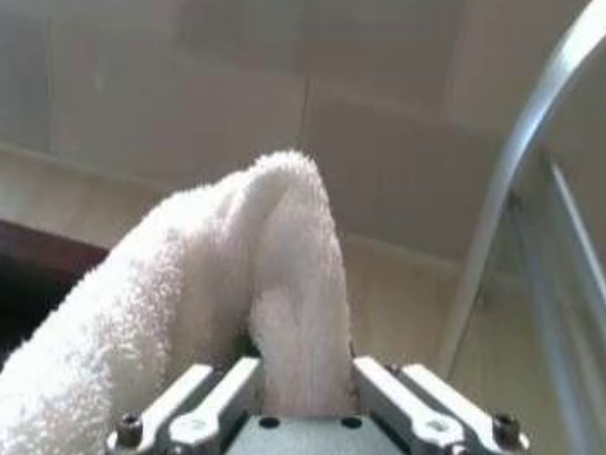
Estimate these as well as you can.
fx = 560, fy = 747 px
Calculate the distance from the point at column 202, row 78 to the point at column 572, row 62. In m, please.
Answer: 0.734
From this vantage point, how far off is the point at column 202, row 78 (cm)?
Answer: 119.5
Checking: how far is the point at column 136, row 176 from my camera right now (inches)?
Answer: 52.9
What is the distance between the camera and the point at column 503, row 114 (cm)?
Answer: 114.7
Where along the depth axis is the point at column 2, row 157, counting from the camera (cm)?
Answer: 134.0
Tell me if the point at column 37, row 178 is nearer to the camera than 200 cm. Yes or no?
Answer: yes
